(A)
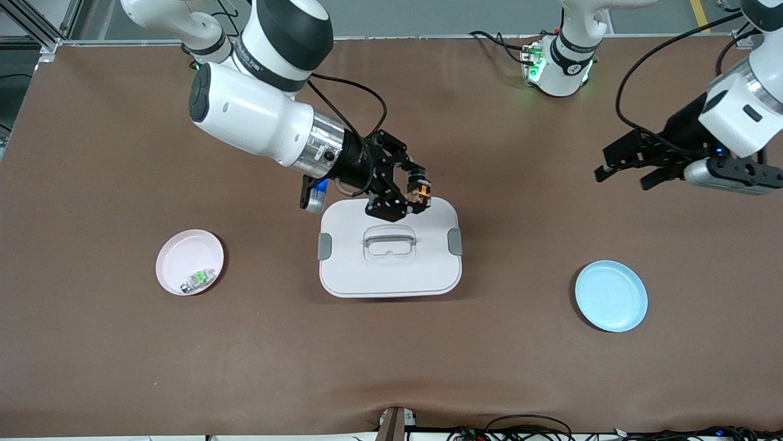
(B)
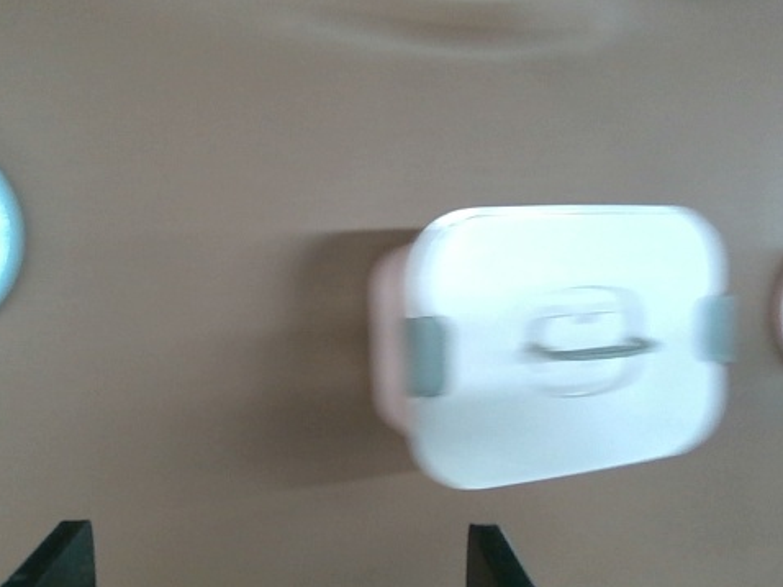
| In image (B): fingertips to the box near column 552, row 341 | 17.4 inches |
